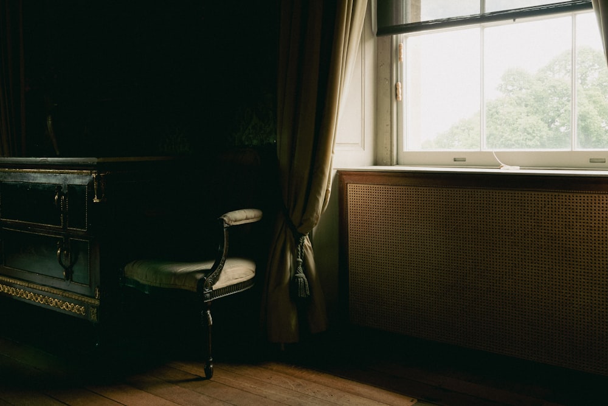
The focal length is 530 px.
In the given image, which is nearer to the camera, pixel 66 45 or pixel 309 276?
pixel 309 276

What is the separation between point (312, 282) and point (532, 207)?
3.51 feet

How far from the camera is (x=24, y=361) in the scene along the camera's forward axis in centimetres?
254

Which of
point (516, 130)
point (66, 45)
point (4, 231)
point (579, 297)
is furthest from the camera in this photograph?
point (66, 45)

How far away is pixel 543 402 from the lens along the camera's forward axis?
80.9 inches

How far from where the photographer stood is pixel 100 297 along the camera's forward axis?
2.53m

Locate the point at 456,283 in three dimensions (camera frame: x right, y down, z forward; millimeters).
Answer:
(699, 368, 2447)

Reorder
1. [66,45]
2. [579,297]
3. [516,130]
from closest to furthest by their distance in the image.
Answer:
1. [579,297]
2. [516,130]
3. [66,45]

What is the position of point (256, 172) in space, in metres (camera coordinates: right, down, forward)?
(-0.23, -0.15, 2.64)

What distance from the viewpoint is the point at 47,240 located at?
2.76 m

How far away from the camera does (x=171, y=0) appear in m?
3.12

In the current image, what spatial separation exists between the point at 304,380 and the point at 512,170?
133 centimetres

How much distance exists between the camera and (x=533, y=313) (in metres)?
2.26

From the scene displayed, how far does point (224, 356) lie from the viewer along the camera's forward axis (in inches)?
103

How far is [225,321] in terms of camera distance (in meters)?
2.88

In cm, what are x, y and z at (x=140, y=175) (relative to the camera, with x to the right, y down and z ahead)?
(-82, -14, 268)

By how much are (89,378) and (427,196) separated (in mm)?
1726

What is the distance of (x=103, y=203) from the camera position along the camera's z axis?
2.52 meters

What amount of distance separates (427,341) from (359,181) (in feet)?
2.79

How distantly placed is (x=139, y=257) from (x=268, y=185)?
74 cm

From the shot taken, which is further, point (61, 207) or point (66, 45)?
point (66, 45)

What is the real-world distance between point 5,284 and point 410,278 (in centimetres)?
226
